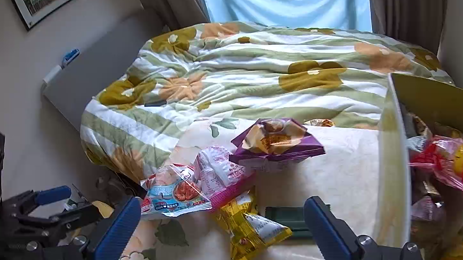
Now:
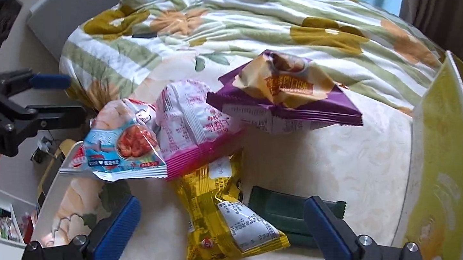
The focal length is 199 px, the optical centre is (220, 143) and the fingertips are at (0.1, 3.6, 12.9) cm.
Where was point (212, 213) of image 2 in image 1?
[243, 222]
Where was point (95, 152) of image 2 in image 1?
[159, 200]
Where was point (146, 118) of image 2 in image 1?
[187, 175]
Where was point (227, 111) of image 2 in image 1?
[241, 163]
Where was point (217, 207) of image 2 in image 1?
[245, 218]
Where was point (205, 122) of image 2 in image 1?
[228, 173]
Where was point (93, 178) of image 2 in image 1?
[160, 217]
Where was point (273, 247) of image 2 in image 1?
[283, 236]
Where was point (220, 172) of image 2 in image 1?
[243, 200]
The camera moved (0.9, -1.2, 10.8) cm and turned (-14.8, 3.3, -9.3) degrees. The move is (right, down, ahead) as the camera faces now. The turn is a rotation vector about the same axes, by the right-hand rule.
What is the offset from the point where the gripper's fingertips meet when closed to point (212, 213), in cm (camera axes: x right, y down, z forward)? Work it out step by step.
Same point in image 1: (243, 222)
Lens distortion: too large to triangulate
Estimated depth: about 13.9 cm
Right of the camera: about -0.5 cm
Down from the camera: about 5.1 cm
Offset = (right, down, depth) - fingertips = (-0.5, 5.1, 13.9) - (0.1, 3.6, 12.9) = (-0.6, 1.5, 1.0) cm
Is that point where the fingertips would close? maybe
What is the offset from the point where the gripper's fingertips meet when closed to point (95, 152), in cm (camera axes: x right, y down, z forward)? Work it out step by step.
Same point in image 1: (159, 200)
Lens distortion: too large to triangulate
Estimated depth: about 15.2 cm
Right of the camera: about -11.1 cm
Down from the camera: about 0.9 cm
Offset = (right, down, depth) - fingertips = (-11.1, 0.9, 15.2) - (0.1, 3.6, 12.9) = (-11.2, -2.7, 2.3) cm
Is that point where the fingertips would close? no
